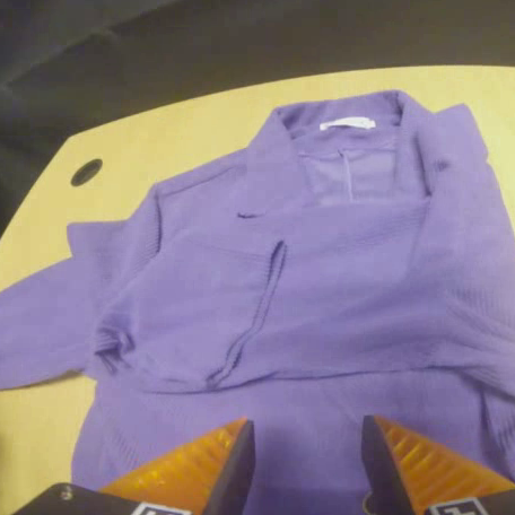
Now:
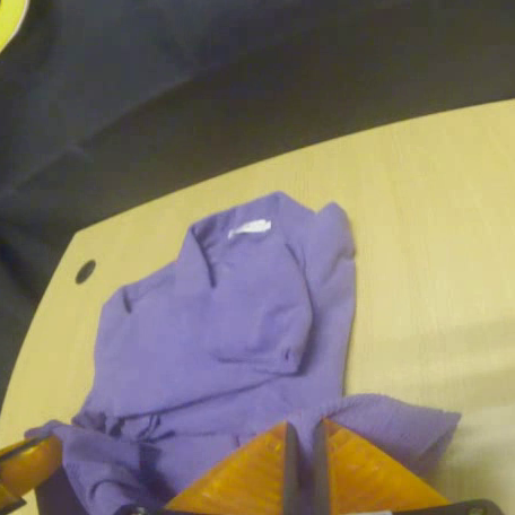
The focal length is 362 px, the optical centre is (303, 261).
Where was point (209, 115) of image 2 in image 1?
[296, 12]
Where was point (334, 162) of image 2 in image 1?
[426, 85]
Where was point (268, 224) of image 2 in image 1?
[371, 122]
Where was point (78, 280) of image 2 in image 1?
[75, 182]
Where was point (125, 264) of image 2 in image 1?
[150, 163]
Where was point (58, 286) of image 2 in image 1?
[43, 191]
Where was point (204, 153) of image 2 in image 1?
[272, 53]
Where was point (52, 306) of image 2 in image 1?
[34, 215]
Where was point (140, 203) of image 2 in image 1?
[165, 106]
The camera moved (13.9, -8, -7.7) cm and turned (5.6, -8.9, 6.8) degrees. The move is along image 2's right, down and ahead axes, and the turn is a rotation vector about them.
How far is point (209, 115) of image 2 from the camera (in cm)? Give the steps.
Same point in image 1: (296, 12)
Lens distortion: too large to triangulate
Depth by eye ~ 45.2 cm
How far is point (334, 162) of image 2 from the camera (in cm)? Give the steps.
Same point in image 1: (426, 85)
Lens distortion: too large to triangulate
Depth by eye ~ 44.8 cm
